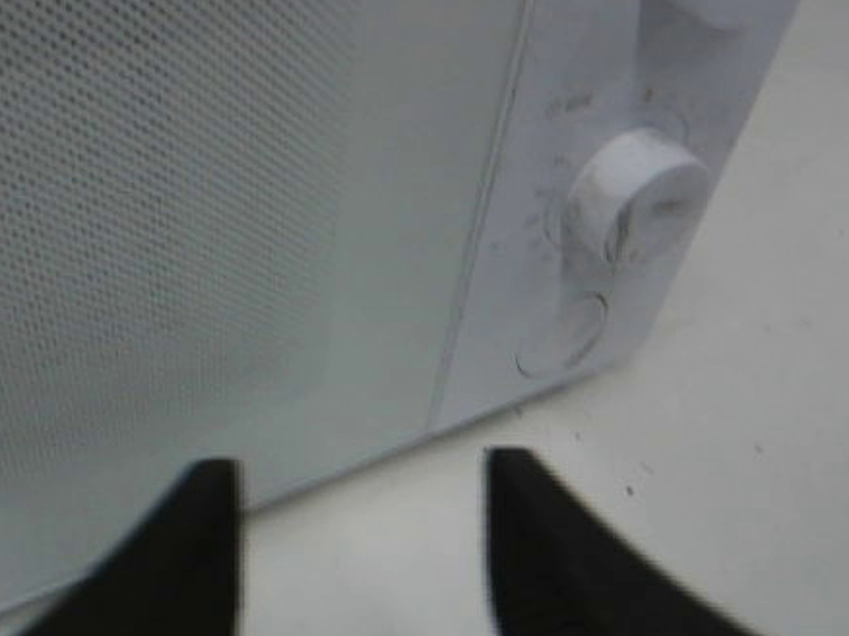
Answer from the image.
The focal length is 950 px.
**How much distance separates the camera from the round button at [640, 194]? Reply in plain English.**
235 millimetres, roughly.

**lateral offset of the round button at [640, 194] from the gripper fingers? Reply in plain English.**
70 millimetres right.

**Find: distance between gripper tips and the microwave oven at [130, 189]. Reply in plain English.**
roughly 90 millimetres

**Up or down, and how much, to bring the fingers in line with the round button at [640, 194] in the wrist camera picture? Reply in plain English.**
Offset is 19 millimetres up.

